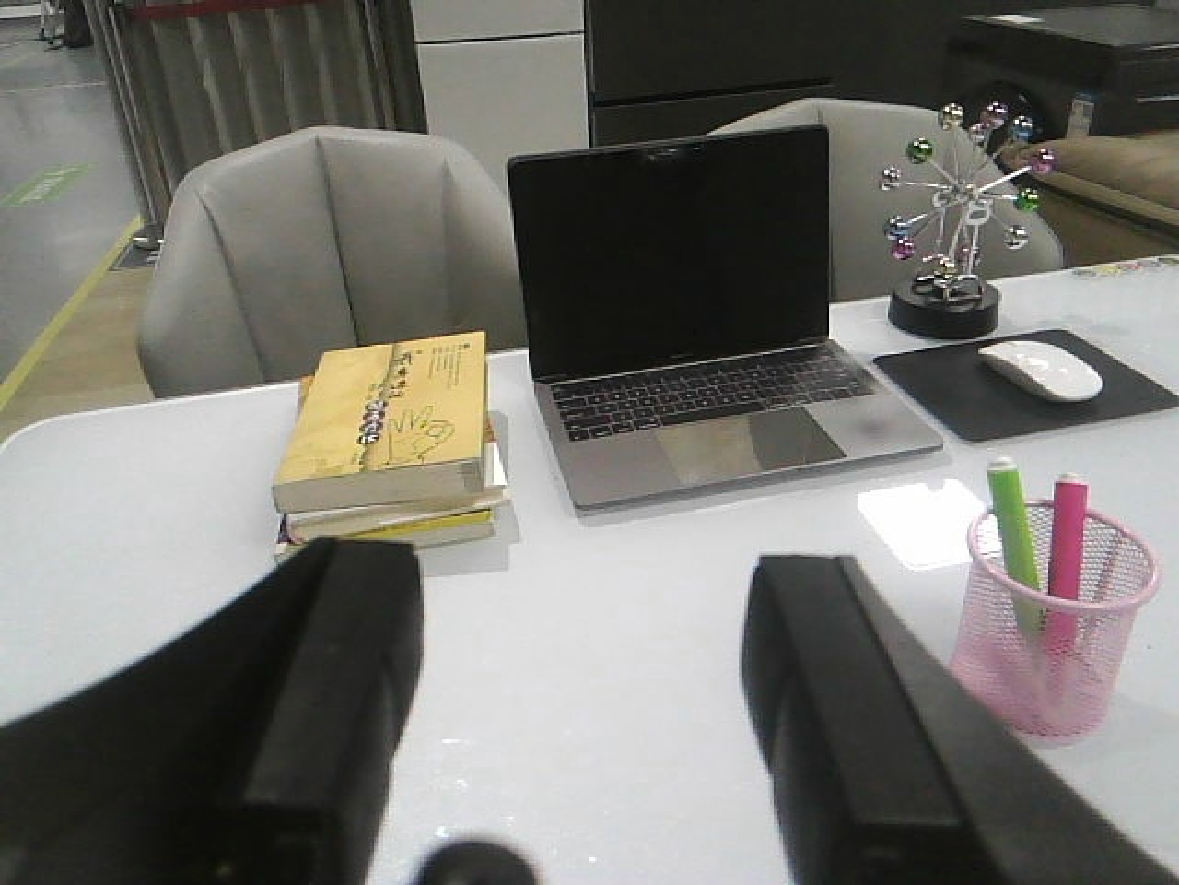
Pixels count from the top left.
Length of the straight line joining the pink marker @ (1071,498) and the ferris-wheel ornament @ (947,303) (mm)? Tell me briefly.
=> About 455mm, straight-line.
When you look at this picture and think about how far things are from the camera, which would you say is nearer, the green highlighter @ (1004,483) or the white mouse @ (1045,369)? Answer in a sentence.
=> The green highlighter is closer.
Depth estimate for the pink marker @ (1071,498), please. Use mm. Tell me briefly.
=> About 486mm from the camera.
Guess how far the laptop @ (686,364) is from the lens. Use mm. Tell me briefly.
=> Maybe 865mm.
